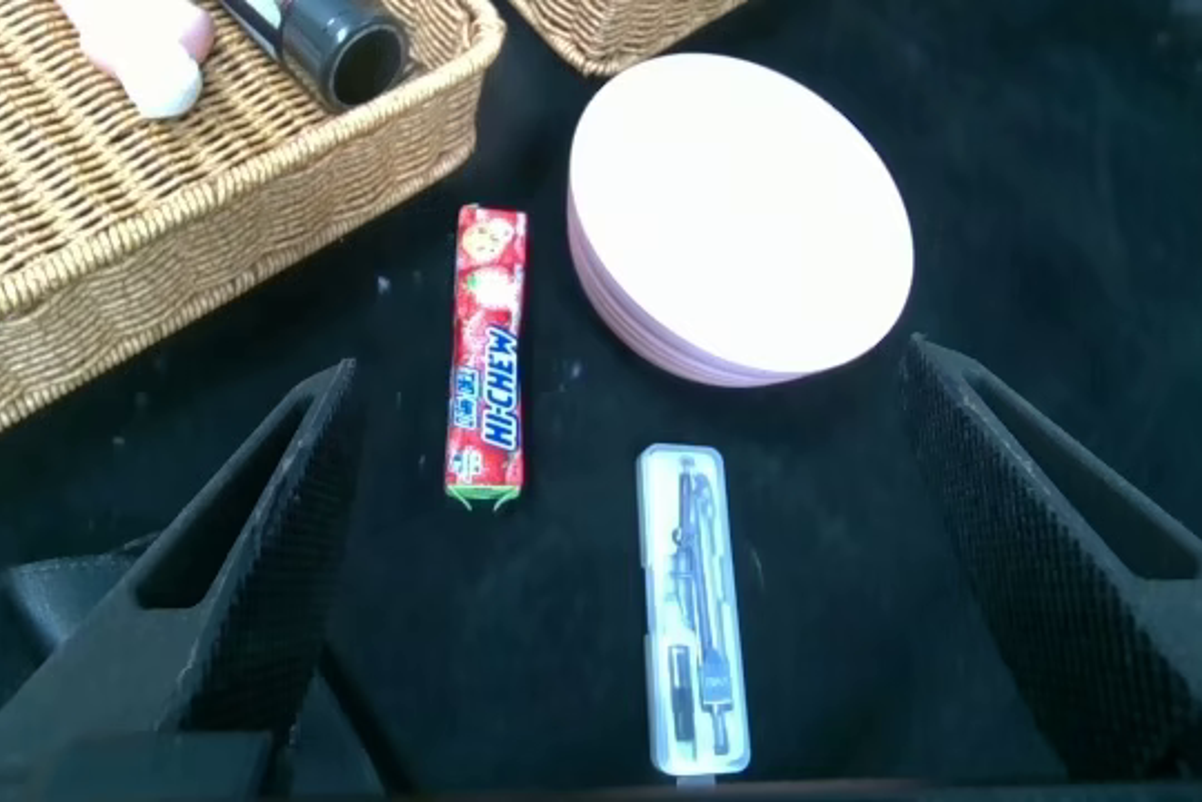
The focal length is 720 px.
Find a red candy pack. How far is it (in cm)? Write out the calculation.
Location: (490, 259)
Edge pixels: (456, 356), (518, 356)
Apparent size = 518 − 456 = 62 px
Real size ≈ 2.5 cm
Depth = focal length × real size / apparent size = 720 × 2.5 / 62 = 29.0 cm
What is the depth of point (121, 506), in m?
0.249
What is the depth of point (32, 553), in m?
0.237
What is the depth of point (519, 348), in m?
0.311
